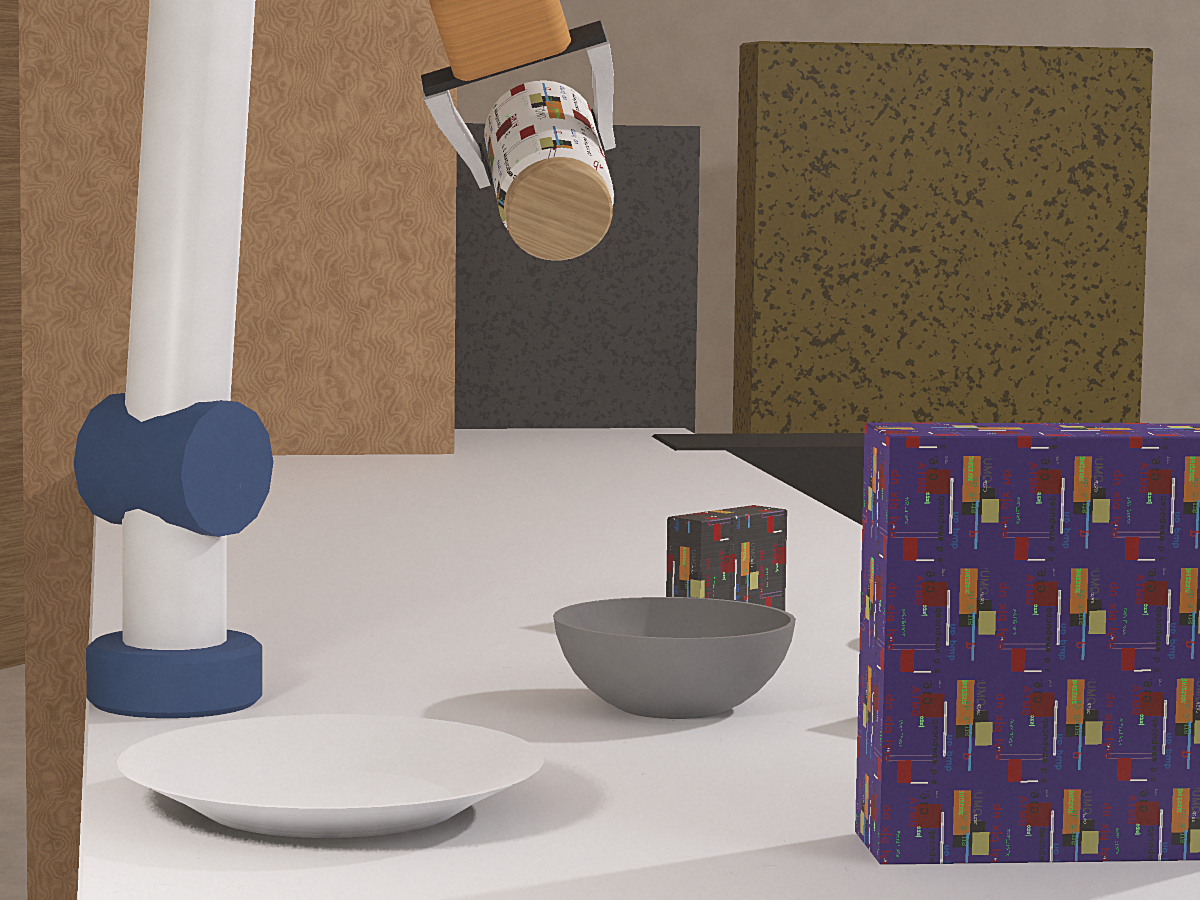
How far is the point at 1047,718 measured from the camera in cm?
128.1

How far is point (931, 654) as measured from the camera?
4.172ft

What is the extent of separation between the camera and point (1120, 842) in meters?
1.291

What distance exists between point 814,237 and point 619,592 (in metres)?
2.143

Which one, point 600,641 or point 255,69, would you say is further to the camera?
point 255,69

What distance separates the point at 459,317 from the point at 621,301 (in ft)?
0.575

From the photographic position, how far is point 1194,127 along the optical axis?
16.306 ft

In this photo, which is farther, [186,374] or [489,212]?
[489,212]

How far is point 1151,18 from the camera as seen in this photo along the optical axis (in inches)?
196.40

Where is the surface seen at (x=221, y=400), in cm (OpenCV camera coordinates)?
(-21.0, -2.7, 158.5)

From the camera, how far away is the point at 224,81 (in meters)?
1.571

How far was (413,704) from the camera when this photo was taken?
5.307 feet

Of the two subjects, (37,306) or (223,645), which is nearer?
(223,645)

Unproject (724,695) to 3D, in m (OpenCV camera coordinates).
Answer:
(0.068, 0.135, 1.571)

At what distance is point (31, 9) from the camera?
2708 millimetres

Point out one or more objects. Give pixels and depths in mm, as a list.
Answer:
- jar (549, 170): 1803 mm
- plate (330, 771): 1432 mm

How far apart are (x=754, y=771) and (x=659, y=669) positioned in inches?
4.33

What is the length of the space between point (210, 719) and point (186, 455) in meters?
0.147
